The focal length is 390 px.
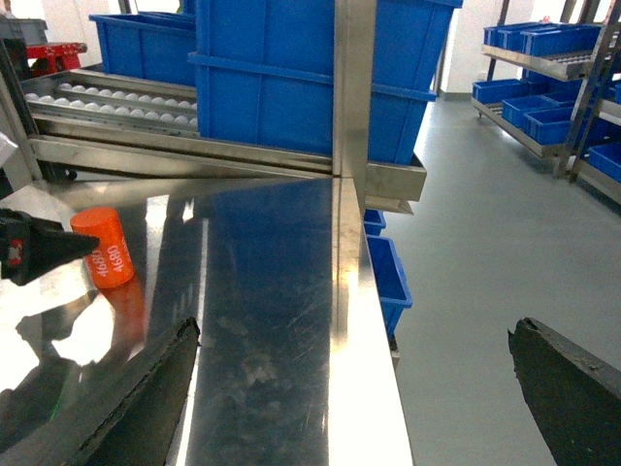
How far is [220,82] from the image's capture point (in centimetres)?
75.3

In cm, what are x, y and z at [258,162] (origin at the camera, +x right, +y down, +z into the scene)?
(-11.8, -15.9, 79.0)

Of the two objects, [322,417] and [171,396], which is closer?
[171,396]

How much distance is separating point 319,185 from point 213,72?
0.990 ft

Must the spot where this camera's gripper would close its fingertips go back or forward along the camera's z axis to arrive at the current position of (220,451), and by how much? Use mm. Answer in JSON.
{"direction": "forward", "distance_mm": 180}

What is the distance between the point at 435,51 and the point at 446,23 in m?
0.047

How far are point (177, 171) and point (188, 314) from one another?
43.7 cm

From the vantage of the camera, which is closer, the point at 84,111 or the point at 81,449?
the point at 81,449

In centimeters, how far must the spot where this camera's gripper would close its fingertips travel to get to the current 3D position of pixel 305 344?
28.5

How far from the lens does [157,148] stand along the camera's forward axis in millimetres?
782

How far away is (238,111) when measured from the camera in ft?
2.561

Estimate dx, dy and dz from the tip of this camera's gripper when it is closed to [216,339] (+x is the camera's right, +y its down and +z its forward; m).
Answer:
(-0.107, 0.074, 0.279)

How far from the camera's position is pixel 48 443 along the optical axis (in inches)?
2.50

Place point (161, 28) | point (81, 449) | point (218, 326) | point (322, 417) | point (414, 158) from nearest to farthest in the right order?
point (81, 449) → point (322, 417) → point (218, 326) → point (414, 158) → point (161, 28)

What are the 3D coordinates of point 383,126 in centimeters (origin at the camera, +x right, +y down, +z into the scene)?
(13.5, -22.9, 77.9)

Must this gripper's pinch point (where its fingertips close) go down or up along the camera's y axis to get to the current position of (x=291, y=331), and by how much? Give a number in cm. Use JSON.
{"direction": "down", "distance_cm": 6.8}

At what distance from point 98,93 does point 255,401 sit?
3.546ft

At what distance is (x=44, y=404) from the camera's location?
31.6 cm

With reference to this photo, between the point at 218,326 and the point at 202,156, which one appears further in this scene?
the point at 202,156

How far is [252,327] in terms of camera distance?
0.394 m

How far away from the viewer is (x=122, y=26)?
3.643 feet

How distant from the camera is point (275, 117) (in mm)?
785

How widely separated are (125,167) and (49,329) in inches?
17.66

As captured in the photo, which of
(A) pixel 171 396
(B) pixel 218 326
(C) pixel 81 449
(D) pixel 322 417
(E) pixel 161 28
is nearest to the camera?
(C) pixel 81 449

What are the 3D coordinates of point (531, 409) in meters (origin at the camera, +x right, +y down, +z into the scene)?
(0.051, 0.040, 0.092)

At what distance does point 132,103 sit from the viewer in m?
1.032

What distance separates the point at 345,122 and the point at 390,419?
520 mm
